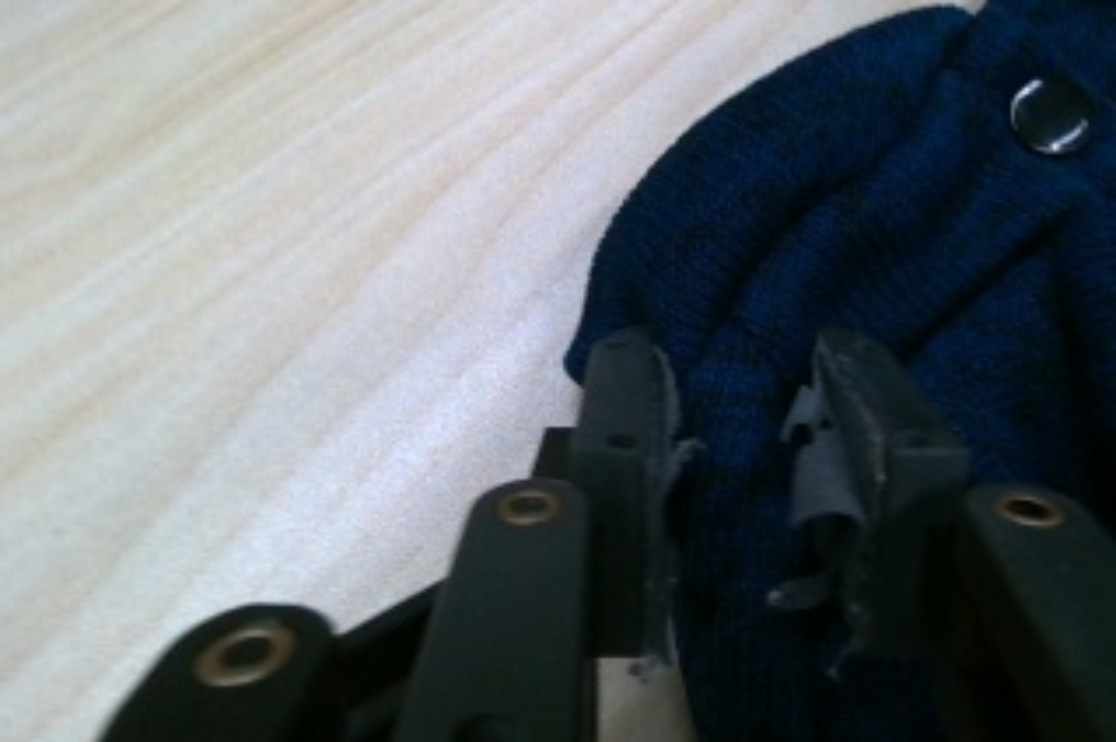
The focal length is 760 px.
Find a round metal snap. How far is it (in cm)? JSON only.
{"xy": [1051, 113], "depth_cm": 9.7}
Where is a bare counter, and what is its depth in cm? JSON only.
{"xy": [246, 197], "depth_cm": 13.1}
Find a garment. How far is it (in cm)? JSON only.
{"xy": [1051, 337], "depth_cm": 8.8}
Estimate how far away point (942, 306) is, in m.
0.09
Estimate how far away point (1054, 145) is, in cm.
9.6
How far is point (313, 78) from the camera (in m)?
0.14
